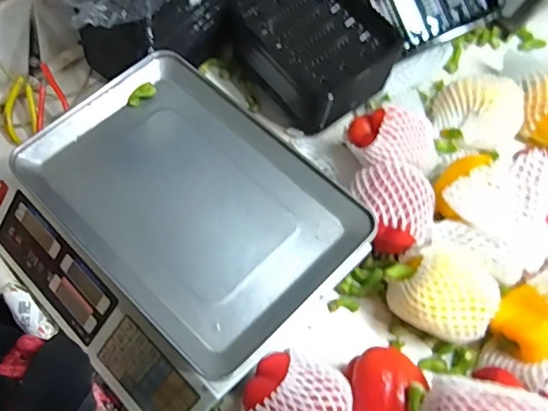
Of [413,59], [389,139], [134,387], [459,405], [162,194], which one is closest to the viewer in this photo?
[459,405]

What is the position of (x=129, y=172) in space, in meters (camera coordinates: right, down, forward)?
(-0.164, -0.036, 0.533)

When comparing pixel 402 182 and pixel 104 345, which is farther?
pixel 402 182

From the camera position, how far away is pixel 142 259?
48.3cm

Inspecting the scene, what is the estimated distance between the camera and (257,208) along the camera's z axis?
53.1 centimetres

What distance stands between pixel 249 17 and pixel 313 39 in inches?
3.61

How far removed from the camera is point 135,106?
555mm

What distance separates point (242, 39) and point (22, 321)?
47.3 centimetres

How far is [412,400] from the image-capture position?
0.470 m

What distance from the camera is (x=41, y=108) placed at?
0.616m

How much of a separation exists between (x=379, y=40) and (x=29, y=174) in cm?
45.7

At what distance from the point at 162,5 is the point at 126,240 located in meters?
0.263

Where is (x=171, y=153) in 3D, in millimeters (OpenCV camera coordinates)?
(-119, -58, 552)

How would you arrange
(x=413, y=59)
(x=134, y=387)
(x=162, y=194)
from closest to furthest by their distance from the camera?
1. (x=134, y=387)
2. (x=162, y=194)
3. (x=413, y=59)

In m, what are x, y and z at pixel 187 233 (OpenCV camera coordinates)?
(-0.094, 0.030, 0.513)

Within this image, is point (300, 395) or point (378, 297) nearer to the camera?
point (300, 395)

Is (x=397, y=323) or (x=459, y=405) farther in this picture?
(x=397, y=323)

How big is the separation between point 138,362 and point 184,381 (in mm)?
55

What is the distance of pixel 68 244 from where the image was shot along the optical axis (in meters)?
0.490

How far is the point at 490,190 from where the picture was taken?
58.0 centimetres

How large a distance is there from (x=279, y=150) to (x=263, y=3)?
0.236 meters

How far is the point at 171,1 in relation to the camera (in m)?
0.551

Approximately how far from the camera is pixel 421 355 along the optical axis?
59.3cm
